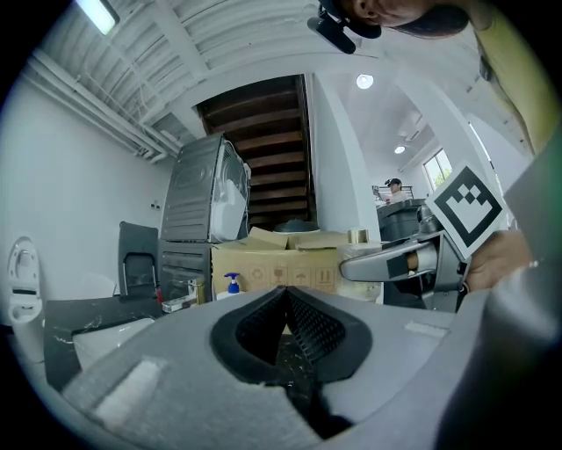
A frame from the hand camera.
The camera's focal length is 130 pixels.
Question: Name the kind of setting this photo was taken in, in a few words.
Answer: Indoor room with white walls

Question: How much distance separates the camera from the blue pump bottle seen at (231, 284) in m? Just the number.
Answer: 0.327

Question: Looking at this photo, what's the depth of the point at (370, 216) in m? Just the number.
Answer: 0.539

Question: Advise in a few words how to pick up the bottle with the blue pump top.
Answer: Grip its body, avoid pressing the pump.

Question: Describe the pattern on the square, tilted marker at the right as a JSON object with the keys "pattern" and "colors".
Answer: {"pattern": "blocky, pixel-like fiducial marker", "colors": ["black", "white"]}

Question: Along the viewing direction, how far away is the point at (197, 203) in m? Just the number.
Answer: 0.757

